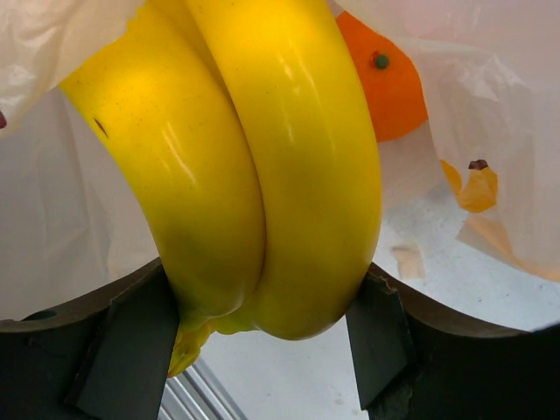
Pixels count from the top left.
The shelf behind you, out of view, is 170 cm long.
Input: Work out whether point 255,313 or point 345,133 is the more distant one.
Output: Point 255,313
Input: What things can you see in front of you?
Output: I can see bananas, an orange fruit, pale translucent bags, and a light-coloured surface.
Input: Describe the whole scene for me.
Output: A bunch of yellow bananas fills the middle of the view, with the dark jaws of a gripper on either side of its lower end. Pale, translucent bag material surrounds it, and there is orange fruit behind it and to the right. A light-coloured surface shows underneath.
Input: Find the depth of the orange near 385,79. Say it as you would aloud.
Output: Twenty-two centimetres
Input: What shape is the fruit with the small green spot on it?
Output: Rounded, like a ball.
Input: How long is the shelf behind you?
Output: 170 cm.
